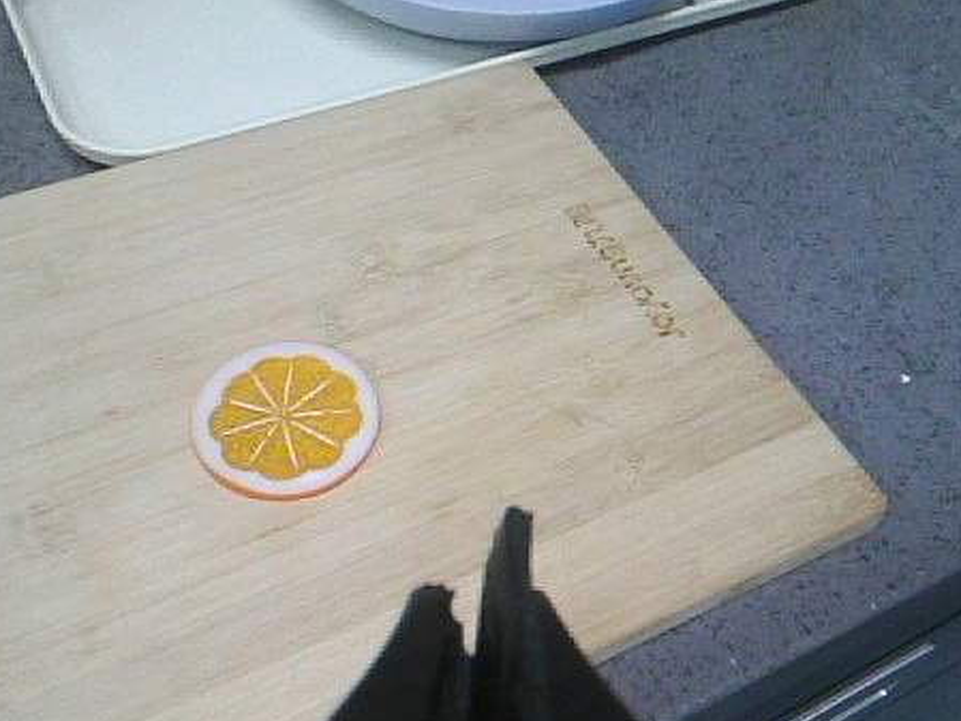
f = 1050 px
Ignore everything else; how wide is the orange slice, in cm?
5.6
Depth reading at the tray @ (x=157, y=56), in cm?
44.6
